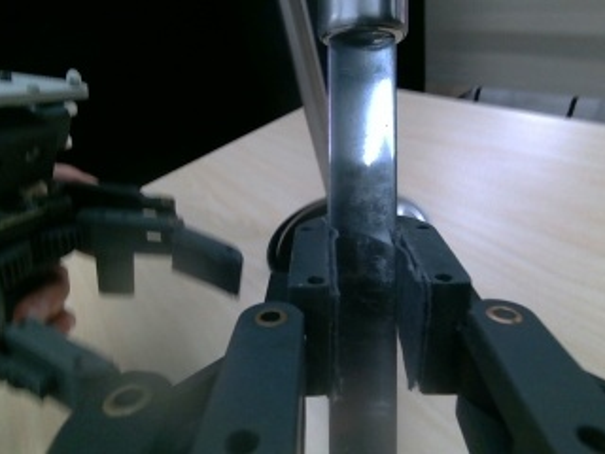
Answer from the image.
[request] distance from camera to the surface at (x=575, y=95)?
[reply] Approximately 132.3 cm.
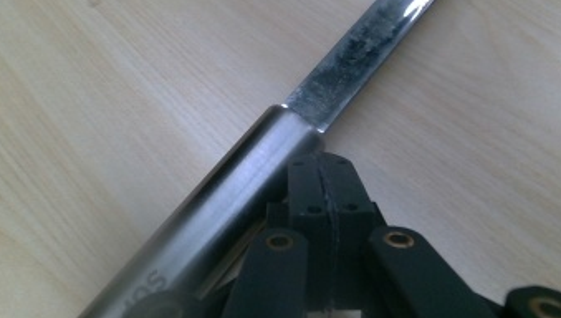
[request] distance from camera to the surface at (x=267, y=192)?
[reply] Approximately 9.0 cm.
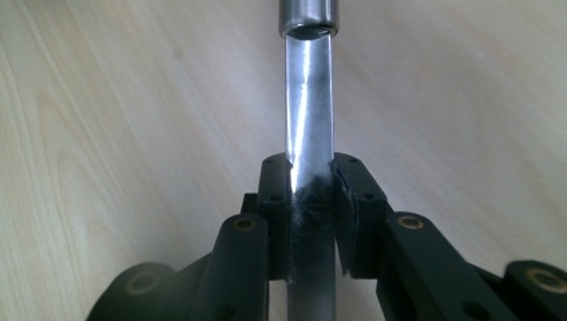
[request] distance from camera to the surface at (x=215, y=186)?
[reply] Approximately 14.1 cm.
